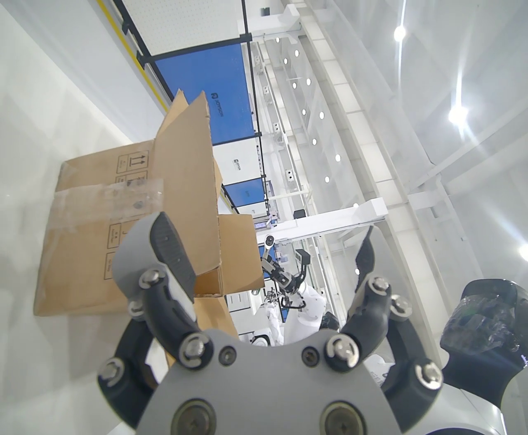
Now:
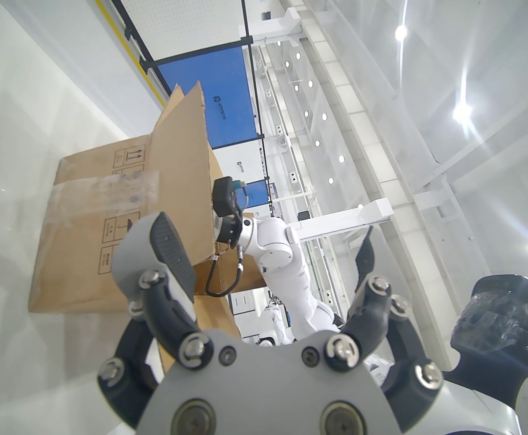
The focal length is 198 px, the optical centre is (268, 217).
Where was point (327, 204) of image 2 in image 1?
[323, 202]
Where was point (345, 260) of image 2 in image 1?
[339, 258]
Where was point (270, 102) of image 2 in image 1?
[268, 99]
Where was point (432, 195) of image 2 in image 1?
[426, 196]
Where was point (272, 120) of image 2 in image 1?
[270, 117]
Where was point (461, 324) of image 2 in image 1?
[450, 325]
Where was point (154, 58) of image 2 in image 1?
[151, 53]
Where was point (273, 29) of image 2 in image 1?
[272, 26]
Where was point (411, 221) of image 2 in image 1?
[405, 221]
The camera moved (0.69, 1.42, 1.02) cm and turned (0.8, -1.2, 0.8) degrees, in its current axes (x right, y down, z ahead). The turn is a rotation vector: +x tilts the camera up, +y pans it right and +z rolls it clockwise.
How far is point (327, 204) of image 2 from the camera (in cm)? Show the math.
Same point in image 1: (323, 202)
Lens distortion: small
Corrected for the turn = (323, 202) rotated by (-0.8, 1.2, -0.8) degrees = (327, 204)
Parallax in x = 327 - 327 = 0 px, too small to triangulate
Depth ~ 644.3 cm
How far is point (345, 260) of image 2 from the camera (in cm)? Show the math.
Same point in image 1: (339, 258)
Lens distortion: small
Corrected for the turn = (339, 258) rotated by (-0.8, 1.2, -0.8) degrees = (345, 260)
Parallax in x = 345 - 345 = 0 px, too small to triangulate
Depth ~ 651.7 cm
